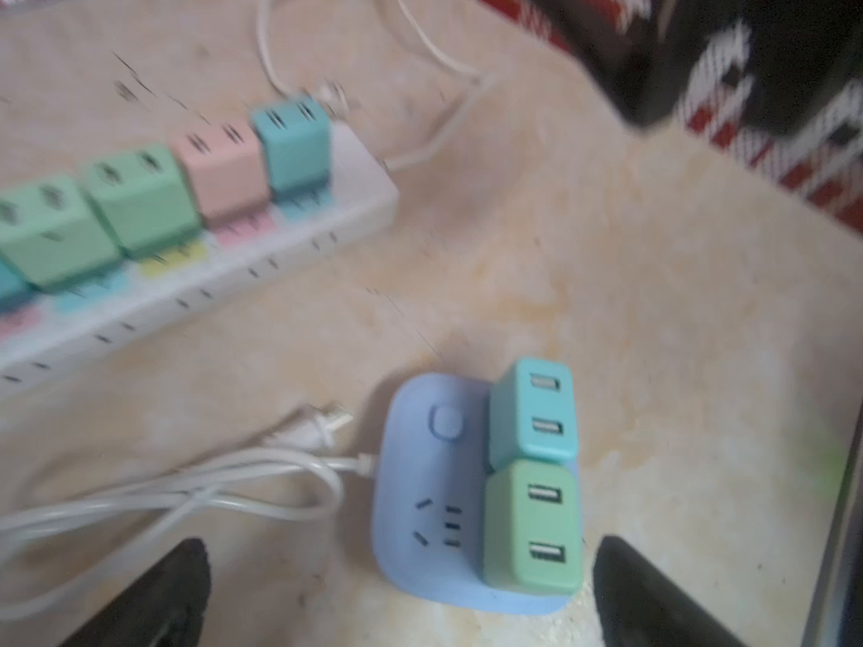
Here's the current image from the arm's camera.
Query: Which way is the teal plug located at [532, 412], left or right of the gripper jaws?
Result: right
Query: is it lined up with the green plug located at [532, 525] within 42 mm or not
(Y/N)
Result: N.
Query: How much further along its pointing direction must the tool tip go to reach the level of the teal plug located at [532, 412], in mm?
Result: 70
Query: Determine if the end effector, advanced 80 mm along its pointing direction, would still be short of the green plug located at [532, 525]. (Y/N)
Result: N.
